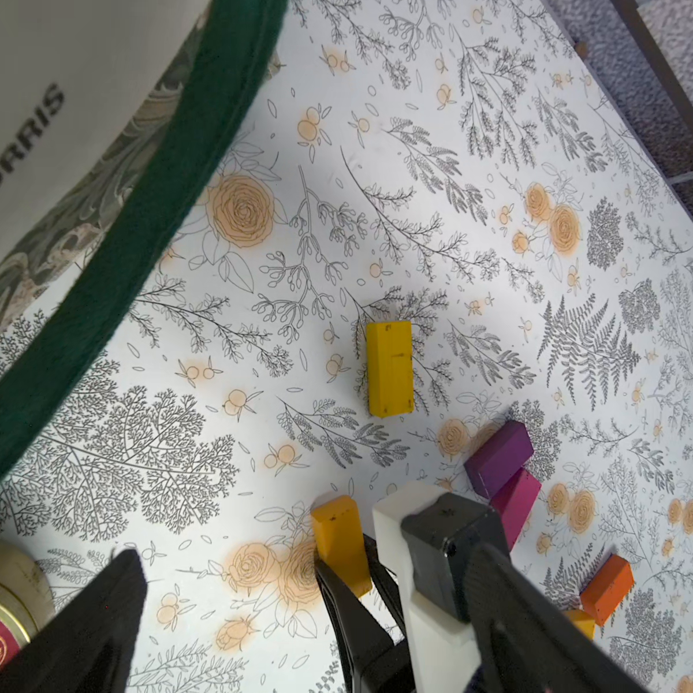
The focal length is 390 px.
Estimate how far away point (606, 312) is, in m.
0.376
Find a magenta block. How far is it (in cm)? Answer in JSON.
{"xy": [517, 496], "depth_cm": 31.6}
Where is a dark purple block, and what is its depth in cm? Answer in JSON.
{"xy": [505, 453], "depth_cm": 31.0}
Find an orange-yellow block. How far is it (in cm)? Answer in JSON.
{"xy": [336, 521], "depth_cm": 25.2}
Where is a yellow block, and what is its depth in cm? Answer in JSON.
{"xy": [386, 335], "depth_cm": 25.7}
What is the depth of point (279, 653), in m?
0.253
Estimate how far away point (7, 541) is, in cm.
19.1
